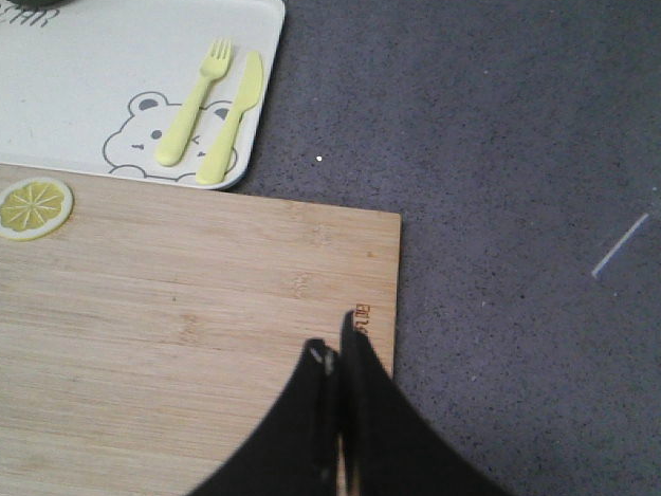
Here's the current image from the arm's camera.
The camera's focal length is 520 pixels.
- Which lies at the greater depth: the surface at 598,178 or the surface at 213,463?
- The surface at 598,178.
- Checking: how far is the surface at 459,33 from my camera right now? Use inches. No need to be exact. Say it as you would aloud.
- Twenty-two inches.
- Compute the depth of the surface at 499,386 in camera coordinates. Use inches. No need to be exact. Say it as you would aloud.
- Fifteen inches.
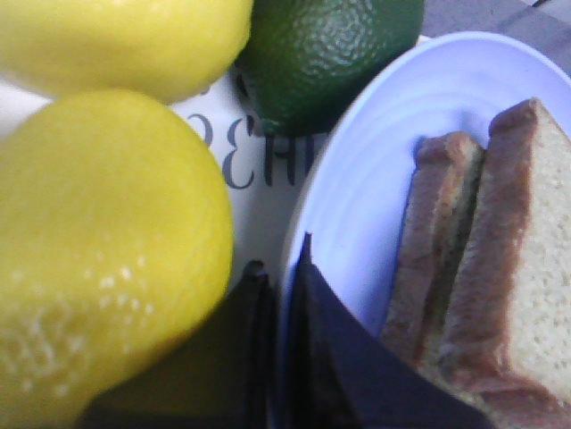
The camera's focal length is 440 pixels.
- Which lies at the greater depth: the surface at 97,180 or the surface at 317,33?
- The surface at 317,33.
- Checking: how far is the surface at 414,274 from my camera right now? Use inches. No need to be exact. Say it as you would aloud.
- Seven inches.
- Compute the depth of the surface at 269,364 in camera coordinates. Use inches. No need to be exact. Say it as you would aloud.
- Four inches.
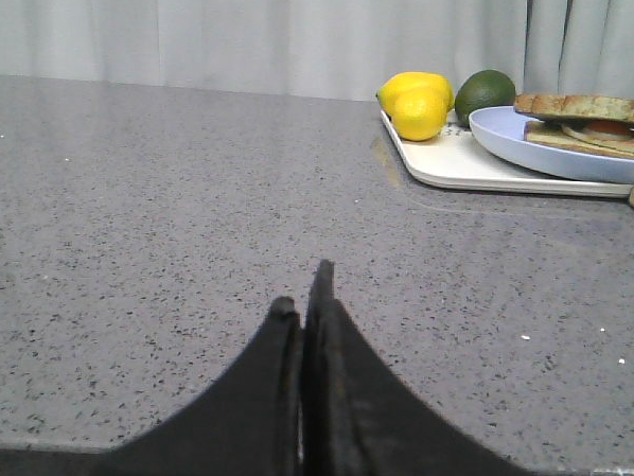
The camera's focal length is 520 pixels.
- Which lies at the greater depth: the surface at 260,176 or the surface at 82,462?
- The surface at 260,176.
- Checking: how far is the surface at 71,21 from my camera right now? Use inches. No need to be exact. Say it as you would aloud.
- Twenty-eight inches.
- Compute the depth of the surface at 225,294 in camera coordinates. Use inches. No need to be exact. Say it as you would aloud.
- Eleven inches.
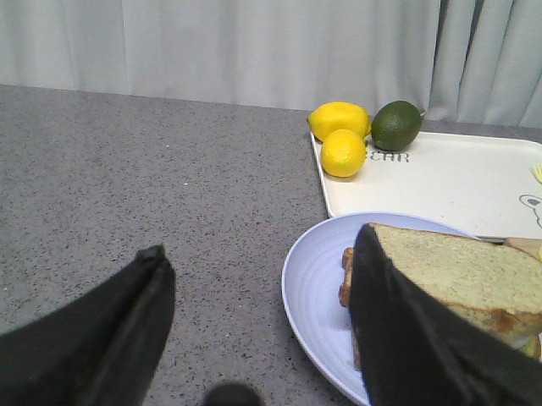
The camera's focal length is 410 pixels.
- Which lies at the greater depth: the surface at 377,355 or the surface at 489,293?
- The surface at 489,293.
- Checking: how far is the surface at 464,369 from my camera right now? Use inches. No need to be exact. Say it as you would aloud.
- Three inches.
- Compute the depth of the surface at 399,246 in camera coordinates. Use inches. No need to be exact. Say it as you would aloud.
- Thirteen inches.
